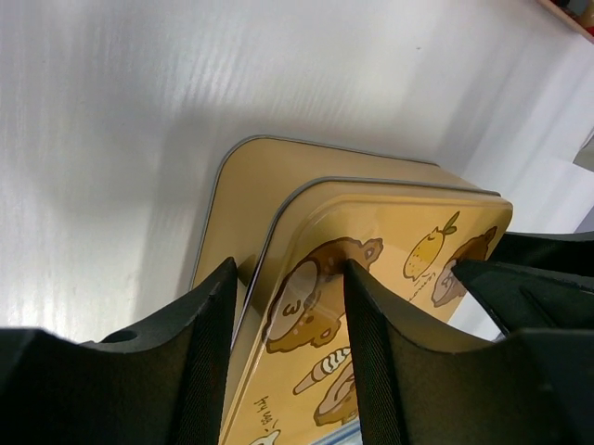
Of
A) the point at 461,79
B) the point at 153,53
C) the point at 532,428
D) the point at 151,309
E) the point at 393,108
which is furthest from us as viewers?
the point at 461,79

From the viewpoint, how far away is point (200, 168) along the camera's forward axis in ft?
0.494

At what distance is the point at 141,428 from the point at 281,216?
0.078 m

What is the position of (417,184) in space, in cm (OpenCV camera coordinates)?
(5.6, -1.9, 17.0)

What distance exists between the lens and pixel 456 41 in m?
0.198

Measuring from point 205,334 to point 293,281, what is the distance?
0.147 feet

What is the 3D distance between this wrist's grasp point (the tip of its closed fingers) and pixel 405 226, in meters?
0.053

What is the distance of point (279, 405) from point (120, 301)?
0.090 m

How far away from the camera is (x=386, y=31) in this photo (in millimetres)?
168

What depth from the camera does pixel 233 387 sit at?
0.149 meters

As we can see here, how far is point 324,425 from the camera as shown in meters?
0.225

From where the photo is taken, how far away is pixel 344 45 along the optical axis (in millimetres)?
159

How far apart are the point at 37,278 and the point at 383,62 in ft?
0.580

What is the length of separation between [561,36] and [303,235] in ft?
0.887

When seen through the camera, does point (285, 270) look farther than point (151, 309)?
No

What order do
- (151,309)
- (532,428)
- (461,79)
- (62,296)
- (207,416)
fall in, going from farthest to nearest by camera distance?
(461,79) > (151,309) > (62,296) > (207,416) > (532,428)

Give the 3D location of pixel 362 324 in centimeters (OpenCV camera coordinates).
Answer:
(1.9, 2.9, 10.8)

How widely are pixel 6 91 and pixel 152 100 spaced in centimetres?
4.0

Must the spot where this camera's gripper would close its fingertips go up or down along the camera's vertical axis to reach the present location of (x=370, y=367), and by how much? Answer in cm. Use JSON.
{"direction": "down", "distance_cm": 2.0}

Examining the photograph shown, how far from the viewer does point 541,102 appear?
293 mm

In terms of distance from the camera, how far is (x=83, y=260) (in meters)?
0.142

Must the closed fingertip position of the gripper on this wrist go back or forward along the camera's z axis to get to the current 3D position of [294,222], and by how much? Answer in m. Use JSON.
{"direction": "back", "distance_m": 0.027}

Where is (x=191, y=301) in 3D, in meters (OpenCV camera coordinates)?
(-0.029, 0.021, 0.099)

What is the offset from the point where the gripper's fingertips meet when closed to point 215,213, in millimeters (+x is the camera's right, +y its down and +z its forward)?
(-33, -23, 11)

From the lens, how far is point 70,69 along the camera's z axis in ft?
0.356

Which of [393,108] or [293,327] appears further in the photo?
[393,108]

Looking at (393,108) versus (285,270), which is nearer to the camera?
(285,270)
